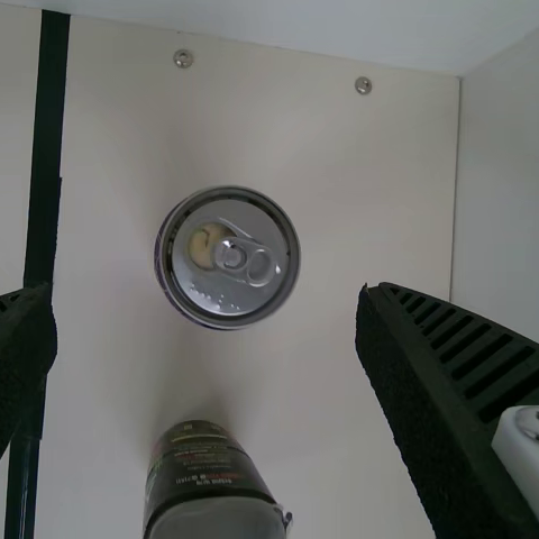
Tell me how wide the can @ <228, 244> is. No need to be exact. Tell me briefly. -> That'd be about 6 cm.
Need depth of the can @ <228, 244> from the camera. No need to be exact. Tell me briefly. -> The depth is 17 cm.
